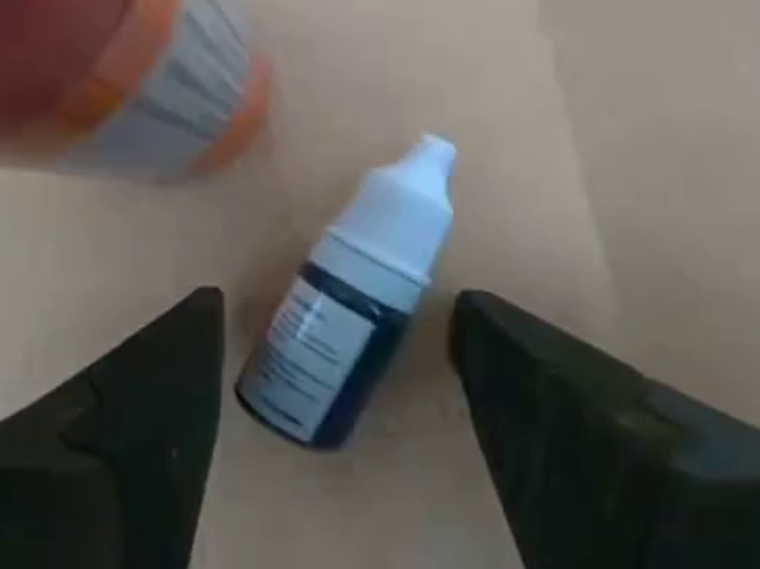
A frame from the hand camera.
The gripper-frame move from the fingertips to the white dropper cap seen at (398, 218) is 5 millimetres to the right, 21 millimetres up and 4 millimetres back.
